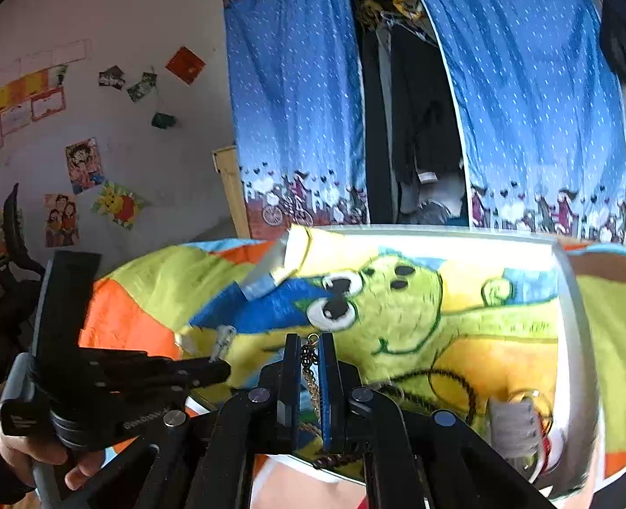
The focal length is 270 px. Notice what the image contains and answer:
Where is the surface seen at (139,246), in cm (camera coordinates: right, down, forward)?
(-137.3, -8.7, 184.1)

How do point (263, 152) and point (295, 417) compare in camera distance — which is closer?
point (295, 417)

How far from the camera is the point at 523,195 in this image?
0.698 meters

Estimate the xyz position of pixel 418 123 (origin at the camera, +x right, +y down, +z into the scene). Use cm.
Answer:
(35.7, -44.7, 80.0)

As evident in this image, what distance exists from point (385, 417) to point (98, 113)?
2352mm

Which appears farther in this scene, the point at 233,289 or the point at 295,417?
the point at 233,289

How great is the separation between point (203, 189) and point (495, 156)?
7.392ft

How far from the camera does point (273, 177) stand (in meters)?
1.209

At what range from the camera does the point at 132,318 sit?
410 millimetres

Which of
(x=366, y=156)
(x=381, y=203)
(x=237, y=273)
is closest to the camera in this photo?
(x=237, y=273)

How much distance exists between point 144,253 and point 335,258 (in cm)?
207.3

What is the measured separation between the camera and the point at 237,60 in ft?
3.276

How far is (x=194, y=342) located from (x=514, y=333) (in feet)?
1.000

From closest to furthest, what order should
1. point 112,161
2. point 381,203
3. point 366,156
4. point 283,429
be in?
point 283,429 < point 366,156 < point 381,203 < point 112,161

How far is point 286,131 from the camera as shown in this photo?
1.054 metres

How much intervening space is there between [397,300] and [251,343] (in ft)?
0.520

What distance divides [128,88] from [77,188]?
90.1 cm

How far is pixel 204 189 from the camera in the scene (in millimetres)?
2294

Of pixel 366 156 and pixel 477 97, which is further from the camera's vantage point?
pixel 366 156

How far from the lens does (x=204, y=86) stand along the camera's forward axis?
2091 millimetres

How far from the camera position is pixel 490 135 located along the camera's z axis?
0.669 meters

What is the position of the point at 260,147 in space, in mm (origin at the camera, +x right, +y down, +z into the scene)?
(-235, -489, 1159)

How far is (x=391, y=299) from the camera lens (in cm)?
26.4
